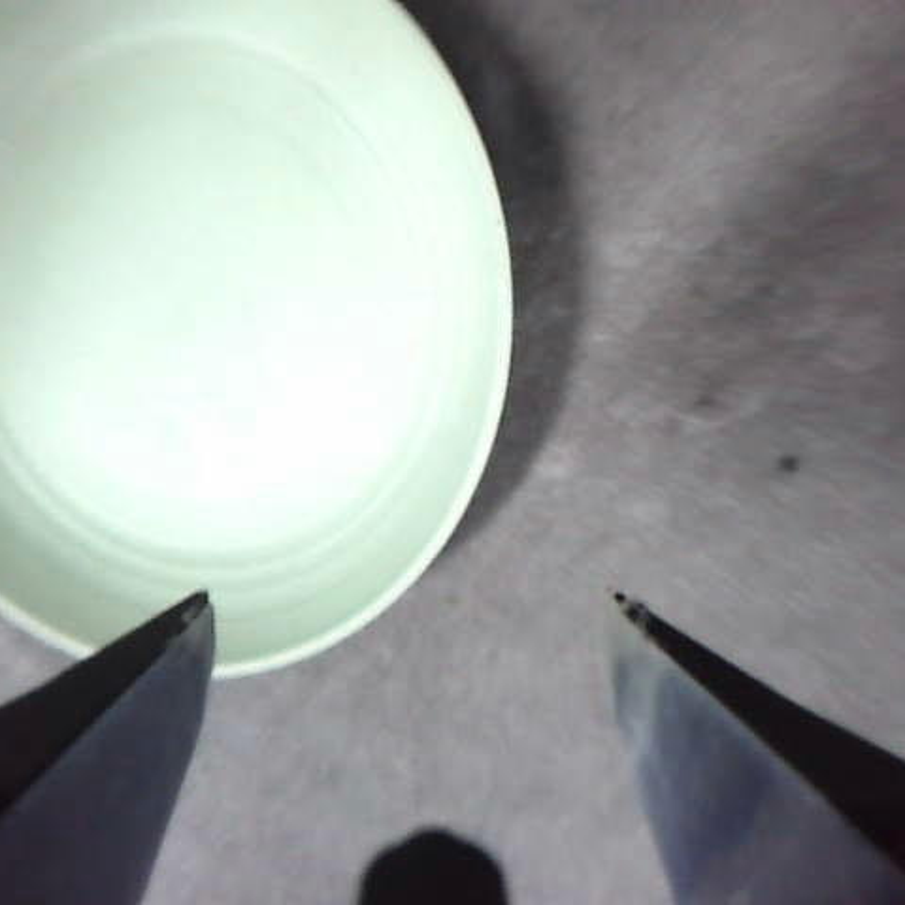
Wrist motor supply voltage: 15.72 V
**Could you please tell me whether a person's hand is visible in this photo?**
No, there is no person's hand in view.

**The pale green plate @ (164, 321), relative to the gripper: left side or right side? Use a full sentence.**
Compared with the jaws, the pale green plate @ (164, 321) is off to the left.

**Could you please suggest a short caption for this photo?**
Gripper beside a pale green dish

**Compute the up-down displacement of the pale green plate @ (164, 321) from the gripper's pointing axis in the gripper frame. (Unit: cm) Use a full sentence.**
In the gripper's frame, the pale green plate @ (164, 321) sits relative to its pointing line, up or down, at 1.9 cm up.

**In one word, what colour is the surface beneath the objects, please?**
Grey

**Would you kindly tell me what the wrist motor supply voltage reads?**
15.72 V

